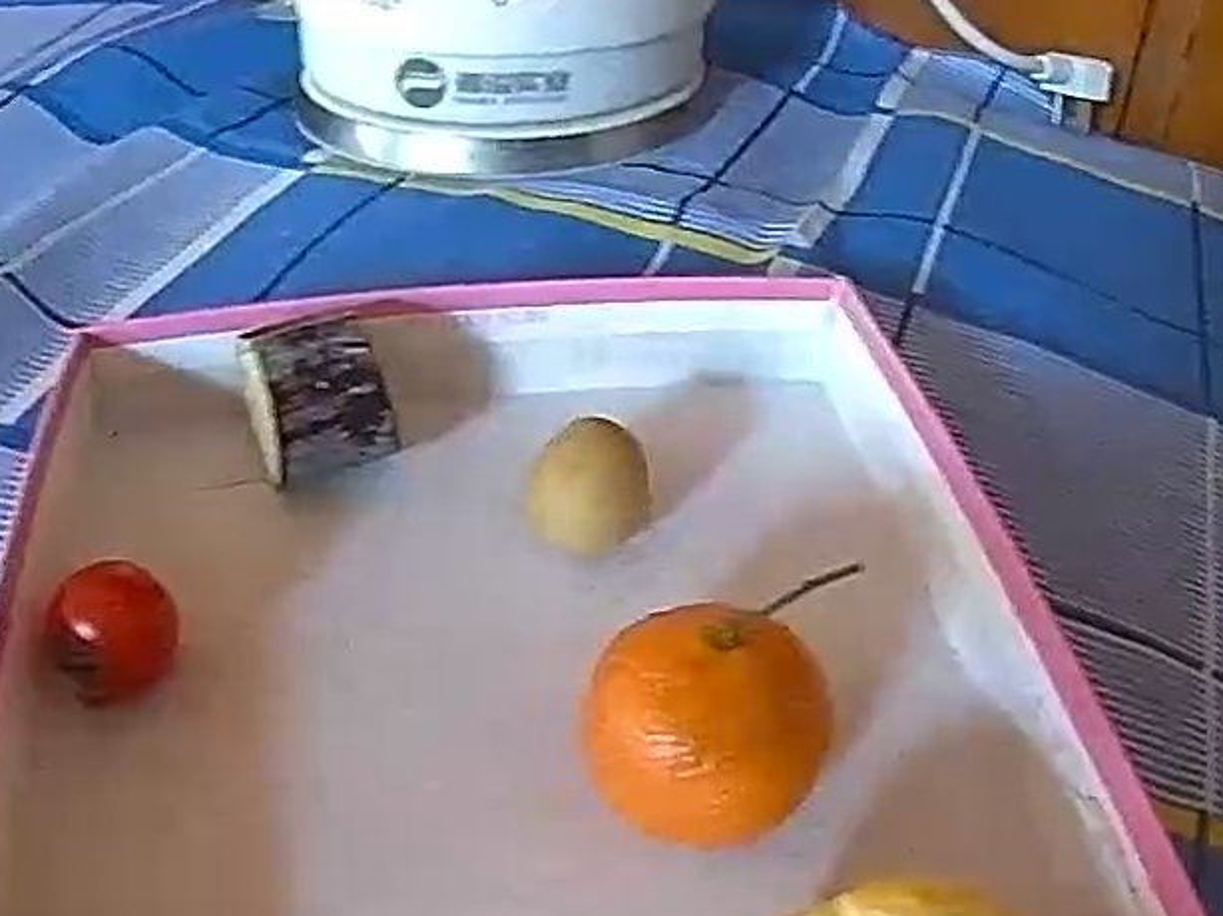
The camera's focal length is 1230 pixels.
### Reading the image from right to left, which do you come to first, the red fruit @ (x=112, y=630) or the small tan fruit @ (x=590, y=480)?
the small tan fruit

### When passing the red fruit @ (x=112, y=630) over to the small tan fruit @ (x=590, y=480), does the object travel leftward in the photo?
no

